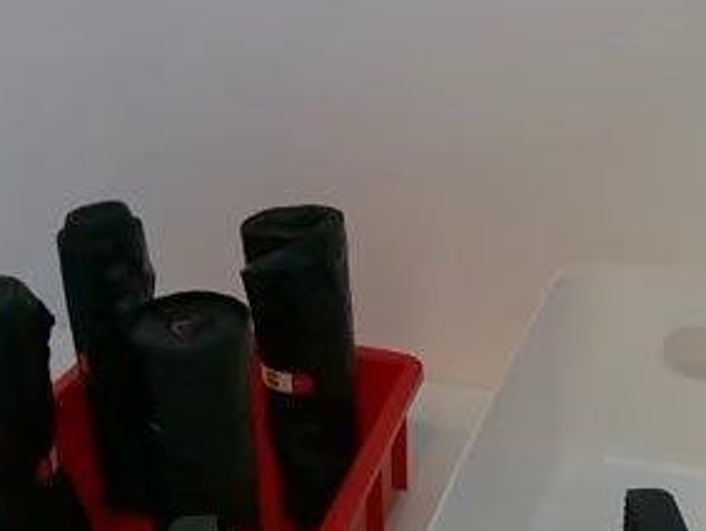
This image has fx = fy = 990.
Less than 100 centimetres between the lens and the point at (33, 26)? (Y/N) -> Y.
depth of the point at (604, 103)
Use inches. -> Depth: 20.4 inches.
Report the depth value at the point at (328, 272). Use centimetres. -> Around 43.6 centimetres.
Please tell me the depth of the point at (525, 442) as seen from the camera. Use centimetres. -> 45.2 centimetres.
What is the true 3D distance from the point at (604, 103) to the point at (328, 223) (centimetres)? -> Somewhere around 18.0 centimetres.
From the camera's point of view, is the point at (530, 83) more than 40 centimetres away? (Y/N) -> Y.
